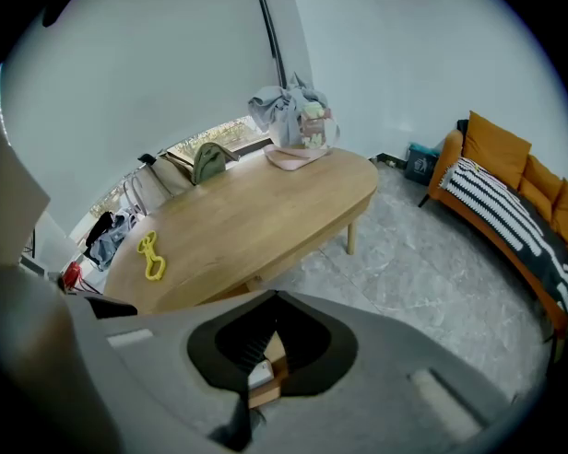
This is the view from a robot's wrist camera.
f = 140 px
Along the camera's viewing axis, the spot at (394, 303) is 476 mm out.
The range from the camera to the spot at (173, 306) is 190 mm.
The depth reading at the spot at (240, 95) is 593 mm.
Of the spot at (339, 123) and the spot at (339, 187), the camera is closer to the spot at (339, 187).
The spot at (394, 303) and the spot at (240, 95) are 1319 mm apart.
